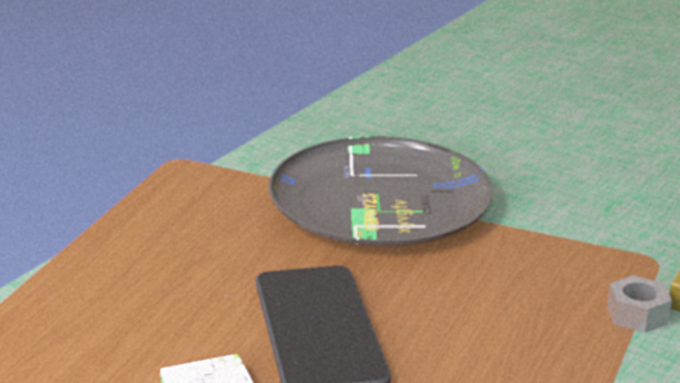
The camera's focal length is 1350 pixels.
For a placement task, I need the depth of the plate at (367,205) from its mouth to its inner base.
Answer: 1.5 centimetres
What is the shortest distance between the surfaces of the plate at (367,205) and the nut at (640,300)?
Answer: 13.0 centimetres
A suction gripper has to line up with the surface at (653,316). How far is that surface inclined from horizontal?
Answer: 90 degrees
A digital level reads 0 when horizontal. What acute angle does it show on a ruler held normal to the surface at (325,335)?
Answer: 90 degrees
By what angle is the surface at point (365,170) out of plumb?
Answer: 88 degrees
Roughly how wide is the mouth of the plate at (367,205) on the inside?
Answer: 18.1 centimetres
